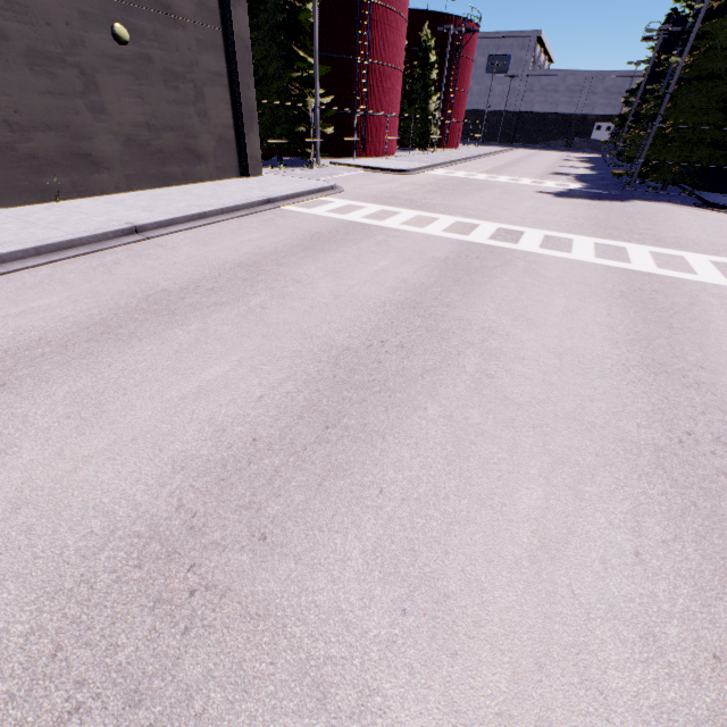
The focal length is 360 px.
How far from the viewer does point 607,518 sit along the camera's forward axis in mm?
3096

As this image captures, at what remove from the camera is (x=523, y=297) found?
7078 millimetres

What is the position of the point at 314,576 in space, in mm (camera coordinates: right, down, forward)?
(-352, 1516, 2588)

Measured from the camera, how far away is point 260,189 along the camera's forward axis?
14133 mm

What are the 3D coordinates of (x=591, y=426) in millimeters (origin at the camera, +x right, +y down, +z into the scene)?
(2541, 703, 4055)

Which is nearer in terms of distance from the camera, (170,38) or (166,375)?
(166,375)

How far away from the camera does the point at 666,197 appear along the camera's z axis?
63.0ft

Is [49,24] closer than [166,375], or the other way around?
[166,375]

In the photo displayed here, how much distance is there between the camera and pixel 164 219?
9.55 m

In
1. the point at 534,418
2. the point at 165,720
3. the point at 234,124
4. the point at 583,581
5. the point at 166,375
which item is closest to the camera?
the point at 165,720

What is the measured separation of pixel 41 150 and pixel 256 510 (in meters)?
12.7

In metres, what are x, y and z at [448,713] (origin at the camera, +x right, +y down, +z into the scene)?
(0.47, 1.95, 2.02)

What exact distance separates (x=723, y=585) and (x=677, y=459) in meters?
1.34

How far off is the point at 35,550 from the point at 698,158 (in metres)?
28.7

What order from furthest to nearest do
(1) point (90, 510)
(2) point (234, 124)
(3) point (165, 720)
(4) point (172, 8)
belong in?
(2) point (234, 124)
(4) point (172, 8)
(1) point (90, 510)
(3) point (165, 720)

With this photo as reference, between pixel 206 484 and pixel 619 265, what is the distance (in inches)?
410

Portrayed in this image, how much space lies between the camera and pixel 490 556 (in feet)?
9.11

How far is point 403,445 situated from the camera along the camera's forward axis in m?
3.67

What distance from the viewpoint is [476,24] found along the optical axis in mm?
41375

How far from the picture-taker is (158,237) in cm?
909

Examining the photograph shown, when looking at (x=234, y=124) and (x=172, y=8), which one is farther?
(x=234, y=124)

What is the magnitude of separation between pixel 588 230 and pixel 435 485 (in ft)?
41.5

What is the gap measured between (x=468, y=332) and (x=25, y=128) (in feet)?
41.3
